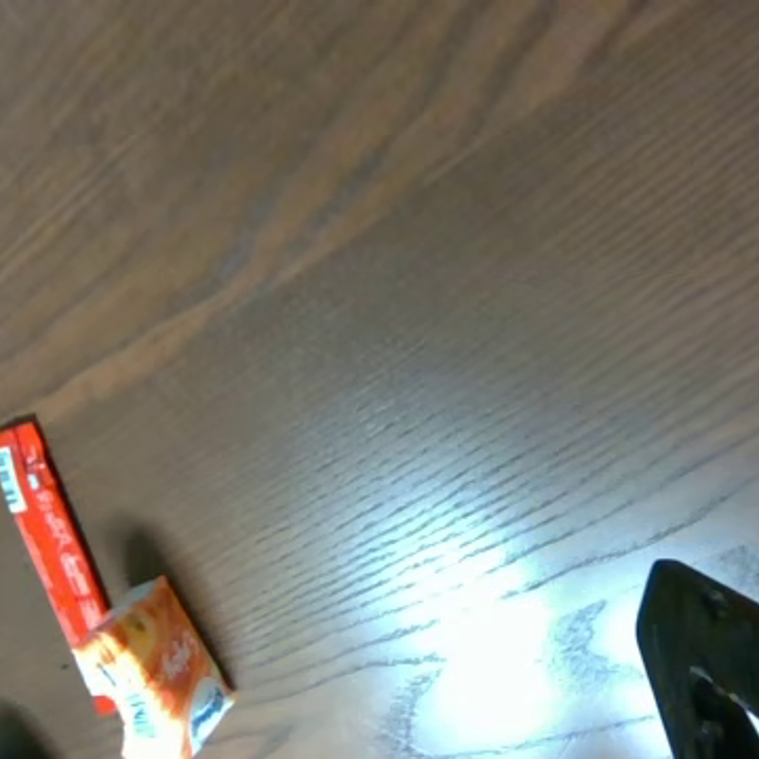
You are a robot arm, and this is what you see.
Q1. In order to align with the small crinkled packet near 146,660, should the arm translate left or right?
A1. left

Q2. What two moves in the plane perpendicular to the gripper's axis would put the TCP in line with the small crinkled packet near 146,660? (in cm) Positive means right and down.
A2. [-6.0, 16.5]

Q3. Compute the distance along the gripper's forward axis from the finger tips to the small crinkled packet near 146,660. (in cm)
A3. 14.6

